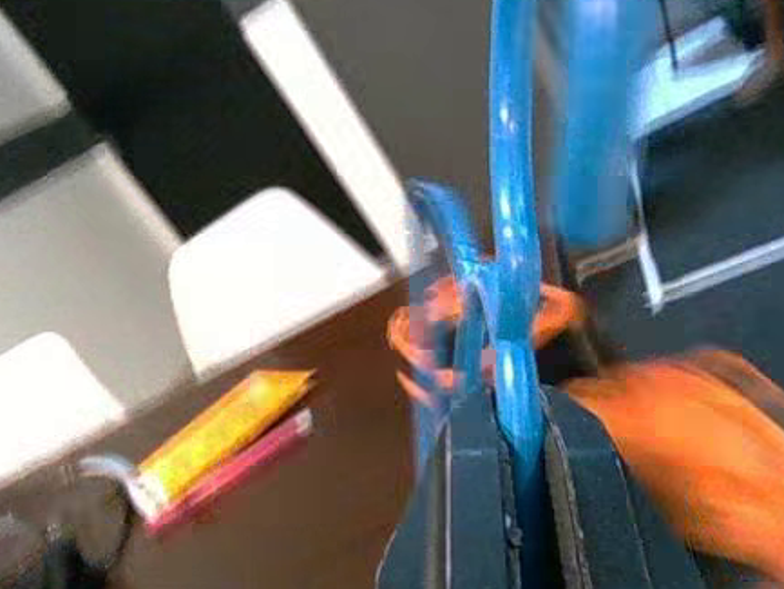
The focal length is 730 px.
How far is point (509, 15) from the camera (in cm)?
9.3
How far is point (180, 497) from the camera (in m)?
0.504
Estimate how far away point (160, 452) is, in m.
0.604
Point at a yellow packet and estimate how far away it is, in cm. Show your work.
Pixel: (261, 397)
Endpoints: (145, 491), (296, 372)
Apparent span = sqrt((296 - 145)**2 + (491 - 372)**2) = 192 px
True span ~ 14.2 cm
Distance from the camera = focal length * true span / apparent span = 730 * 14.2 / 192 = 54.0 cm
